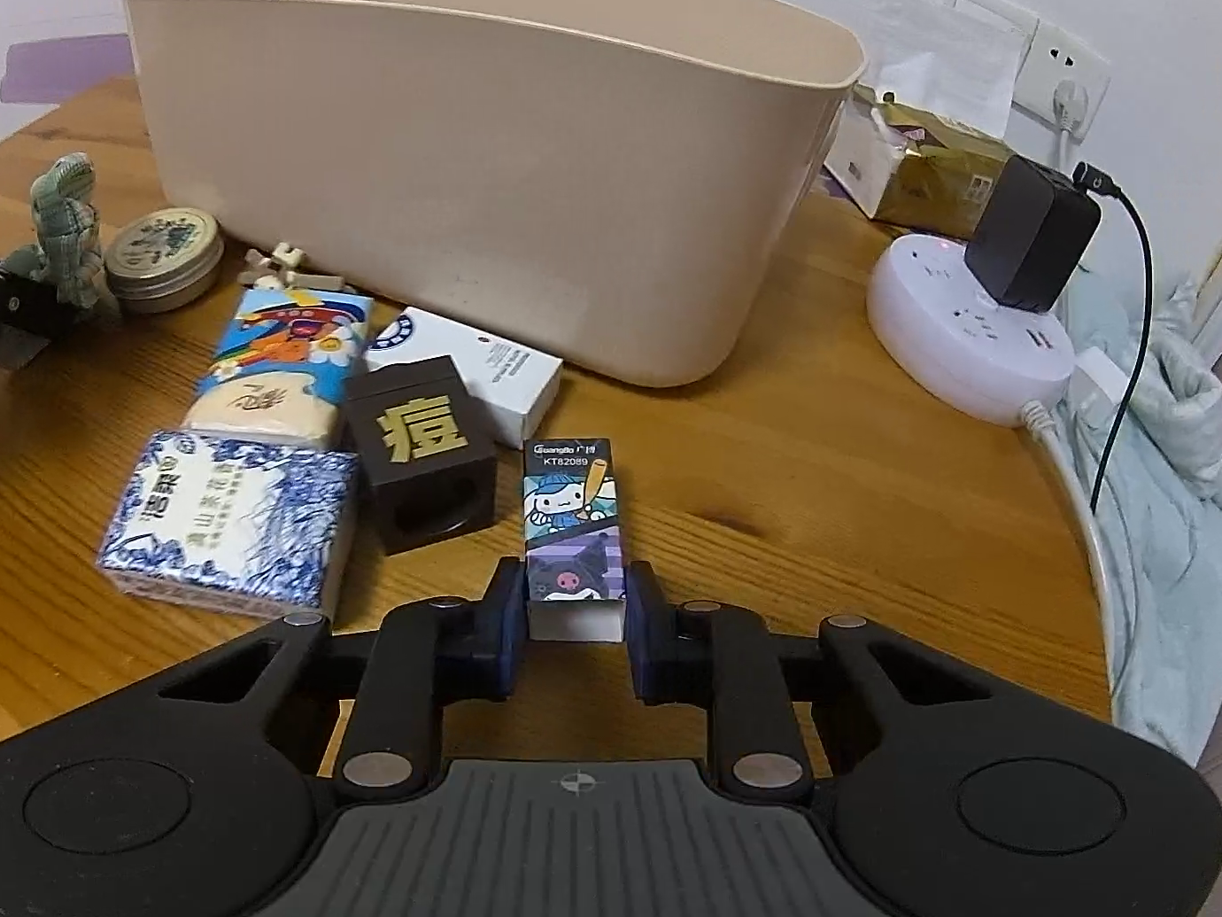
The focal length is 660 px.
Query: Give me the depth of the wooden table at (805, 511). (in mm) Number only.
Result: 205
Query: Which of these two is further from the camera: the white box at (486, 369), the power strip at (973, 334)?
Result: power strip
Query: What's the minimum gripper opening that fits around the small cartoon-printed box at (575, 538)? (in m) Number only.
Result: 0.021
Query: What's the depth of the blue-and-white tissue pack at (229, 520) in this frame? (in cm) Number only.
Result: 14.6
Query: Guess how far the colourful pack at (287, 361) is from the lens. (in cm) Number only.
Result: 18.5
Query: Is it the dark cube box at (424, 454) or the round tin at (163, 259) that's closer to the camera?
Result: dark cube box
